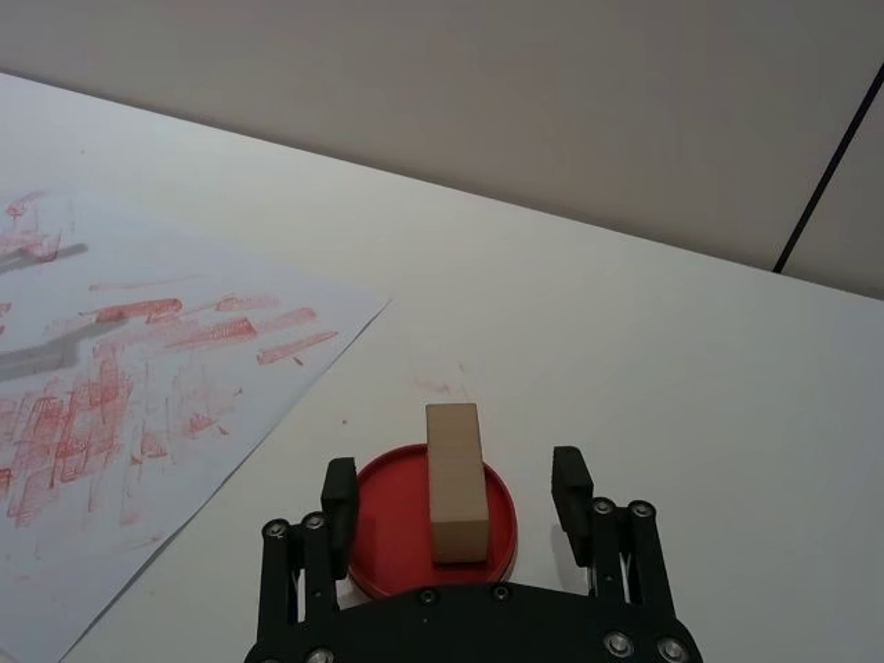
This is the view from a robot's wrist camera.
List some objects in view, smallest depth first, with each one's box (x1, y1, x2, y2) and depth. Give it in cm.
1. red round lid: [349, 445, 517, 598]; 17.9 cm
2. white paper sheet: [0, 192, 385, 663]; 26.4 cm

